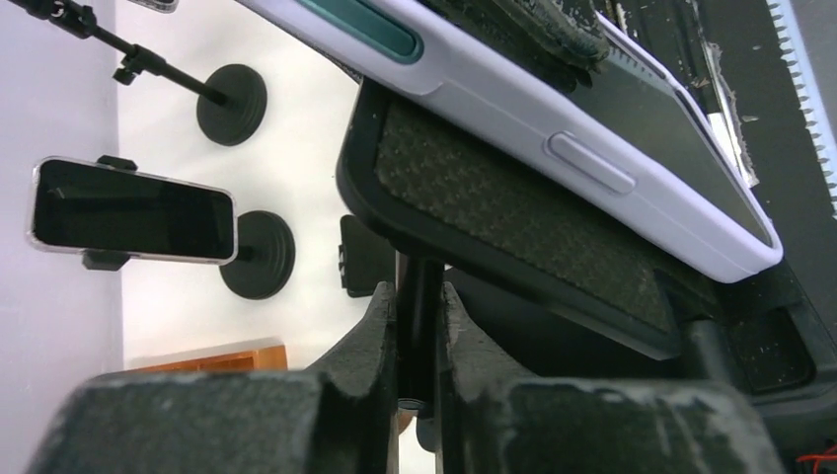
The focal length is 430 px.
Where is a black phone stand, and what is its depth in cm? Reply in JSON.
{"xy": [106, 261], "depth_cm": 32.8}
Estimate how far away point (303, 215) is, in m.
0.524
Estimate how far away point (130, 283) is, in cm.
62.3
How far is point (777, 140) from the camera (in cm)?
35.3
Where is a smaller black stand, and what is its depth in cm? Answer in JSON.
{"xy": [257, 274], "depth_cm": 52.4}
